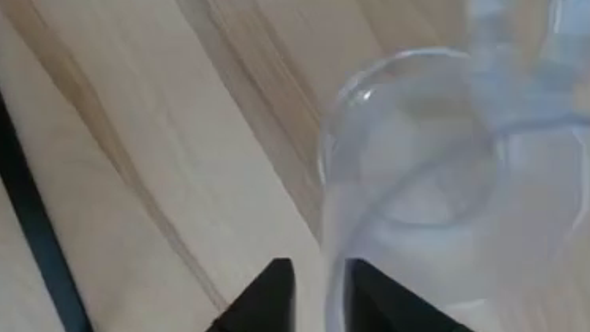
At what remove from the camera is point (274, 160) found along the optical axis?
0.560ft

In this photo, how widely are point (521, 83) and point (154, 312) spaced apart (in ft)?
0.496

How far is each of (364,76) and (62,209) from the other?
4.44 inches

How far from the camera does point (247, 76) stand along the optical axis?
16.1 cm

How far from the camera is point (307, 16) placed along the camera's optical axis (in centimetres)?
15.5

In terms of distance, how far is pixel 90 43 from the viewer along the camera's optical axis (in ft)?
0.514

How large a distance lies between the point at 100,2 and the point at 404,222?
4.74 inches

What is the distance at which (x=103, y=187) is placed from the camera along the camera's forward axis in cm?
17.3

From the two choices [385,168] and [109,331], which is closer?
[385,168]

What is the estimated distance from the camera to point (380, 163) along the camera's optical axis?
0.560ft

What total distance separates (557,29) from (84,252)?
17.3cm

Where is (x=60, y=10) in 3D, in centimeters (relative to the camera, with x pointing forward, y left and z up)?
(15.3, 7.0, 4.7)

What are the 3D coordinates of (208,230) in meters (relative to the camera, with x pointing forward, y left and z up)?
(0.180, 0.031, -0.023)

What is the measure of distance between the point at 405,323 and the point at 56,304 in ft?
0.527

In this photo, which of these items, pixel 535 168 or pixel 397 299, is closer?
pixel 397 299

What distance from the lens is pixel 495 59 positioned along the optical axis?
0.524ft

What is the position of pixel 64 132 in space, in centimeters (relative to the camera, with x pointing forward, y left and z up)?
(16.6, 7.6, 1.1)

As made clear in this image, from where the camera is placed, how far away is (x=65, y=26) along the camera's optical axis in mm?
155

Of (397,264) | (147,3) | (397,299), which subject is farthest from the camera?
(397,264)

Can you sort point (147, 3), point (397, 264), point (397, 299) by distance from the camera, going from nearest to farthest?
point (397, 299)
point (147, 3)
point (397, 264)

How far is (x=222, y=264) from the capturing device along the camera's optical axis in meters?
0.185

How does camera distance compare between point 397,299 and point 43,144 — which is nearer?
point 397,299

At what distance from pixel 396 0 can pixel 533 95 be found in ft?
0.174
